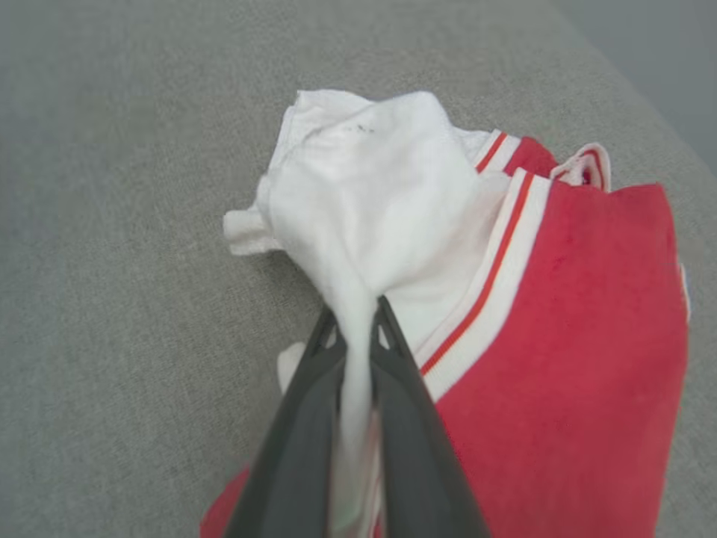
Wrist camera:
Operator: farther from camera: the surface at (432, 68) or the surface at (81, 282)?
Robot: surface at (432, 68)
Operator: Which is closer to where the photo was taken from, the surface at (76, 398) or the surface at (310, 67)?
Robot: surface at (76, 398)
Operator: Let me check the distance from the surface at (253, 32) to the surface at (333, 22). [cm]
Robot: 6
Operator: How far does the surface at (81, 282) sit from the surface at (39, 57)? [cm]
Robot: 18
